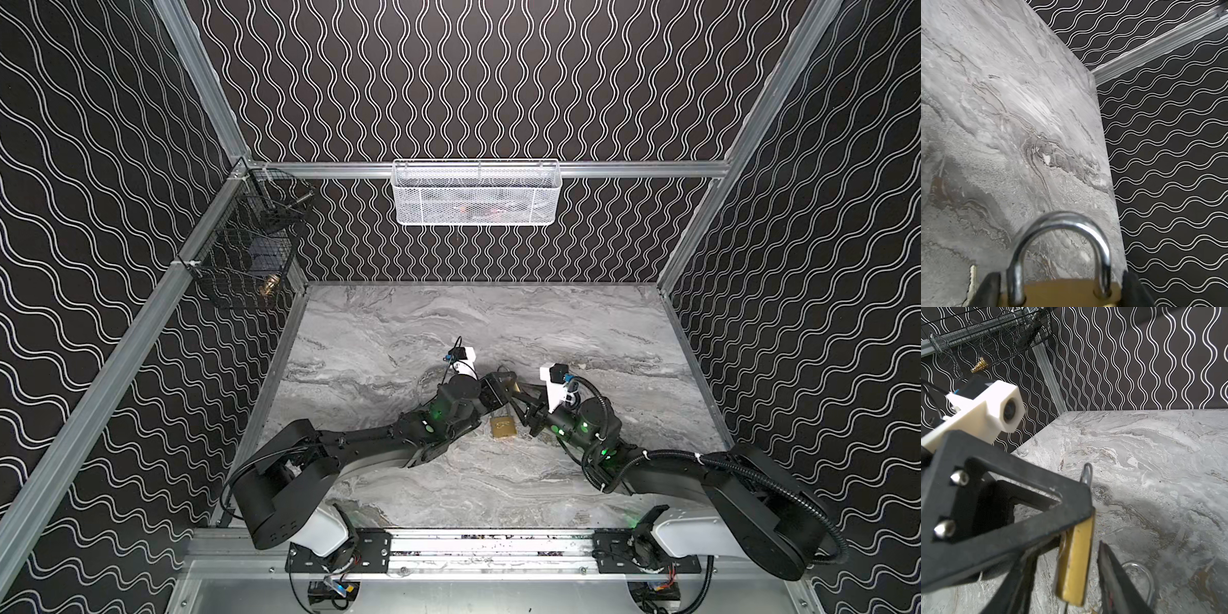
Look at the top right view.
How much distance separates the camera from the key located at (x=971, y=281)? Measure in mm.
232mm
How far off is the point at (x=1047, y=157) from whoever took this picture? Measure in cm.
40.3cm
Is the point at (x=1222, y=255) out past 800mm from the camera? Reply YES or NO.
NO
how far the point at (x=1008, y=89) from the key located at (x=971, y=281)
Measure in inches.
9.6in
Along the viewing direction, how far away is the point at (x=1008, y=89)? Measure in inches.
14.1in
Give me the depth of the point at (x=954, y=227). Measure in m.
0.230m
